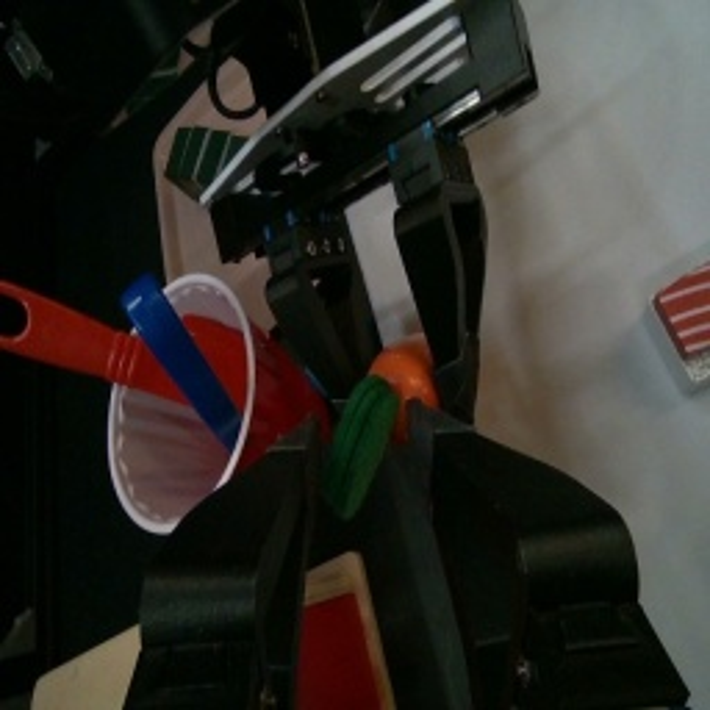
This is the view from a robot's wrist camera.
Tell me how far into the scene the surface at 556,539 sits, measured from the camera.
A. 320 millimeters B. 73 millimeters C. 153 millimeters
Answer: B
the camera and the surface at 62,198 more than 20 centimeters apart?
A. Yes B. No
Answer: A
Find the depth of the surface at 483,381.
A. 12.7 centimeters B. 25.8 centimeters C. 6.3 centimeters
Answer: B
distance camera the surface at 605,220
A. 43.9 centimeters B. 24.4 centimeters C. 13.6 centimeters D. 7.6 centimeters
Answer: B
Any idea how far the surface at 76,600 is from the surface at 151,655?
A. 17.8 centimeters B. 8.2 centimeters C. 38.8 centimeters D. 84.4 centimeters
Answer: C
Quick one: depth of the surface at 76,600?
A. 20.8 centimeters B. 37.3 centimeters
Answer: B
